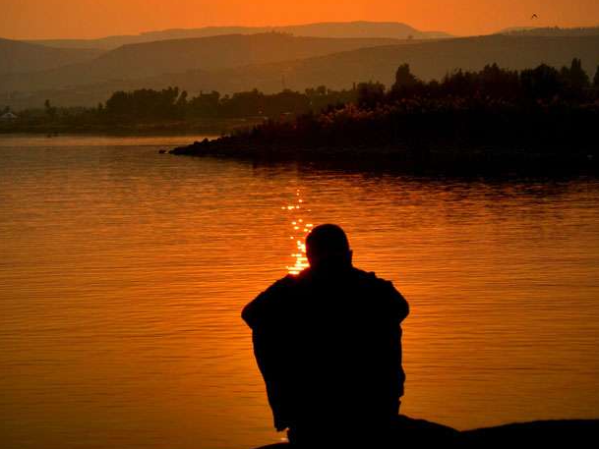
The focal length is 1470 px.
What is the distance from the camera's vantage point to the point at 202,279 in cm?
2252

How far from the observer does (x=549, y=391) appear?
45.7ft

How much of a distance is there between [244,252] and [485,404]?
13.8m

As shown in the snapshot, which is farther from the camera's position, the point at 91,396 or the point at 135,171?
the point at 135,171

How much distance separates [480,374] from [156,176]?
46258mm

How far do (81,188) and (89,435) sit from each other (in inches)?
1578

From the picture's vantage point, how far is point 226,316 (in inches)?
729

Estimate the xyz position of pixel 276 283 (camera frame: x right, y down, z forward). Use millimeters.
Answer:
(-129, 336, 8343)

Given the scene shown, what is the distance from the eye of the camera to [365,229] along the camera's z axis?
103ft

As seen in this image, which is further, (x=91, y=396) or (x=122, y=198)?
(x=122, y=198)

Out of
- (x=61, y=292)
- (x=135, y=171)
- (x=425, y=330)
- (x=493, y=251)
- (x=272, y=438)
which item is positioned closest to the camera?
(x=272, y=438)

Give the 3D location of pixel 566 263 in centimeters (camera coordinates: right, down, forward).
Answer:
(432, 64, 2381)

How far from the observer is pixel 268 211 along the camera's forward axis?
126 feet

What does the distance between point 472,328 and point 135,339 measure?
13.0 feet

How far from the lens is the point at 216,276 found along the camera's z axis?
22883 millimetres

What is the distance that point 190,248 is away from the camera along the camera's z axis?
27.9 metres

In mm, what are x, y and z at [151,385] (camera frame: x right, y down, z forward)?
(-1462, 1598, 14515)

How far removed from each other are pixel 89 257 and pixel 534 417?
1466 centimetres

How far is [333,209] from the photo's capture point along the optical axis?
38.8 metres

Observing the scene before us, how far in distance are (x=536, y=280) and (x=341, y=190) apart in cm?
2616

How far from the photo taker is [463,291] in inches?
808

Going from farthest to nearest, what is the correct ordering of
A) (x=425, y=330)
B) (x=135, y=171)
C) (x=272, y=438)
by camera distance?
(x=135, y=171), (x=425, y=330), (x=272, y=438)

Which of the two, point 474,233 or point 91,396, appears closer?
point 91,396
